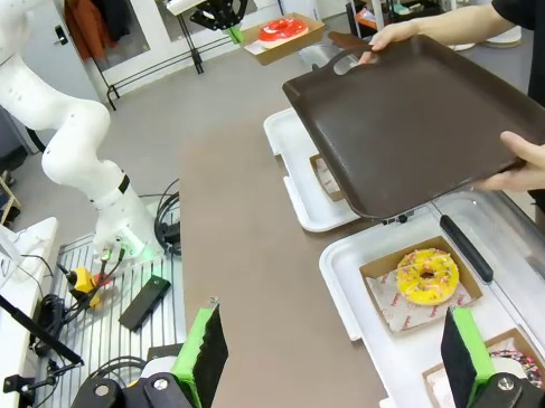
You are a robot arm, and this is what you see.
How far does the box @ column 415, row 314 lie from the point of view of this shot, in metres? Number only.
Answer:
0.556
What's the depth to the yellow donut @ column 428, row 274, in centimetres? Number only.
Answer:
58.0
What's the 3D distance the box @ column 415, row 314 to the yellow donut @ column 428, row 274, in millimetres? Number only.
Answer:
64
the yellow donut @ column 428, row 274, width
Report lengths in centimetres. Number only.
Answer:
9.1
